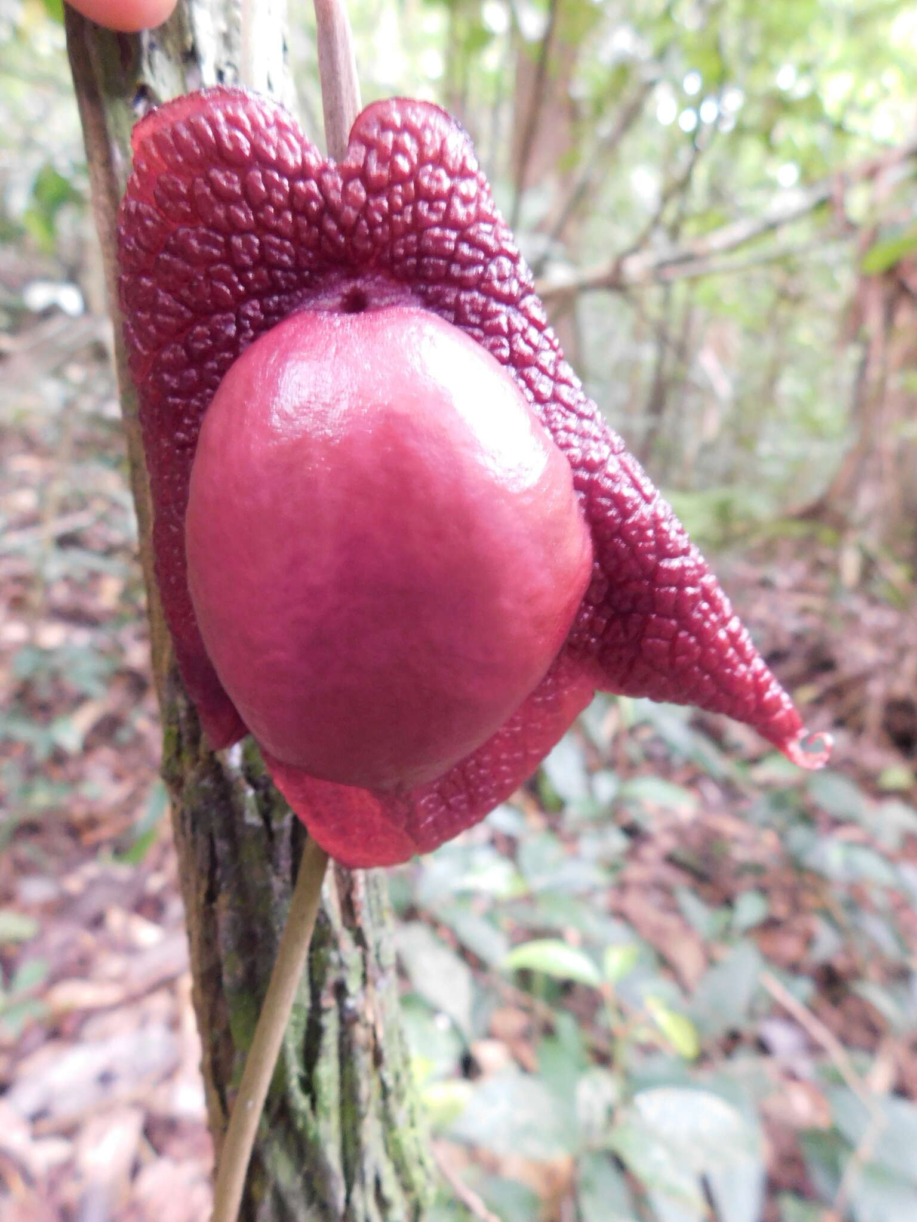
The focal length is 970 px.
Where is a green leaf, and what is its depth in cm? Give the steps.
Position in the image: (696, 1127)
Endpoints: (634, 1098), (758, 1157)
Span in pixels = √((758 - 634)² + (1157 - 1098)²) = 137 px
Real span ≈ 7.0 cm
Depth = focal length · real span / span in pixels = 970 · 7.0 / 137 = 49.6 cm
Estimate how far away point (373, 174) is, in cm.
23.1
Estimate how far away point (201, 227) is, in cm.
23.3
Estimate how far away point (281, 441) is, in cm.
21.6
